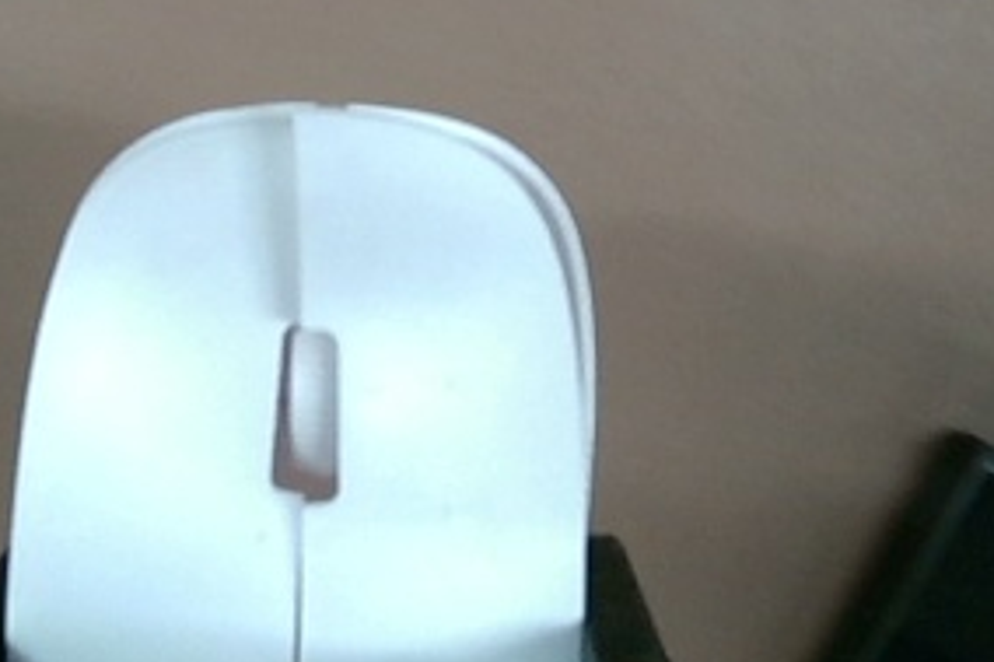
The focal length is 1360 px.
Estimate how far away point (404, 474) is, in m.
0.13
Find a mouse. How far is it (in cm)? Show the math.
Pixel: (295, 593)
Edges: (12, 532), (586, 532)
Apparent span = 586 - 12 = 574 px
Real span ≈ 5.5 cm
Depth = focal length * real span / apparent span = 1360 * 5.5 / 574 = 13.0 cm
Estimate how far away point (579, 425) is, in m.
0.13
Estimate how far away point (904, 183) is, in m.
0.27
